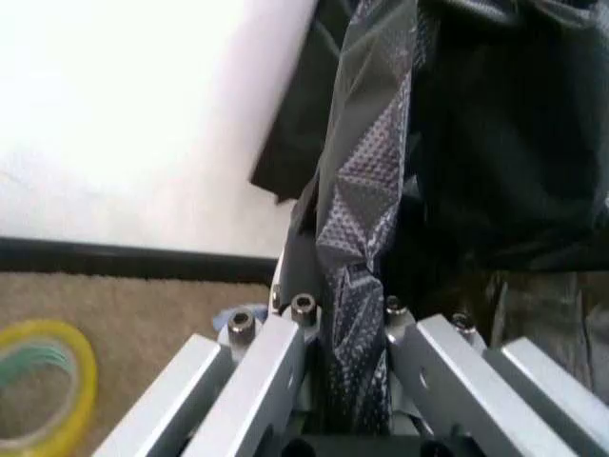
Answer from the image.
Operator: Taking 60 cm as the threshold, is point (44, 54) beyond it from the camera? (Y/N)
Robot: N
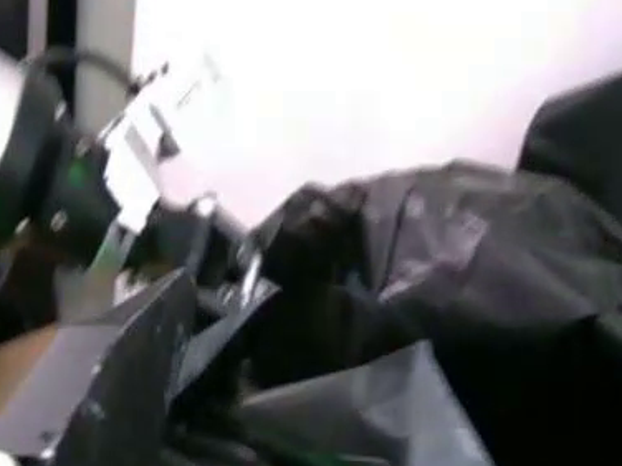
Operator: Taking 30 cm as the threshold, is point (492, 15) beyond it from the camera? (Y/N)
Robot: Y
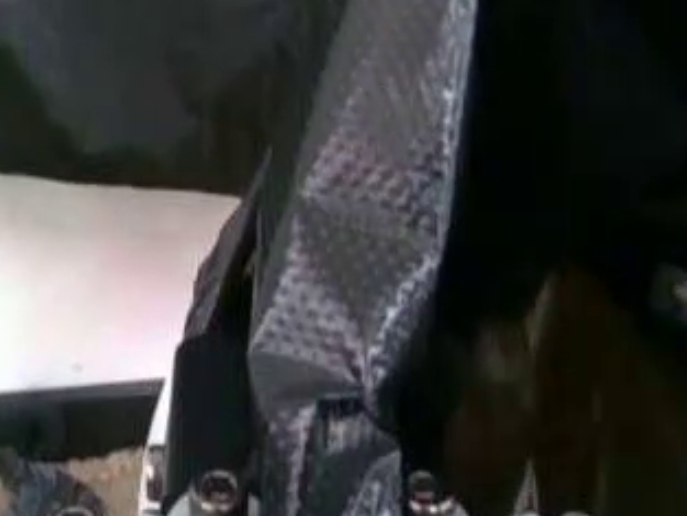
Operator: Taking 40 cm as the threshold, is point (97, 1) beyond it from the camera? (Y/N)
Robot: N
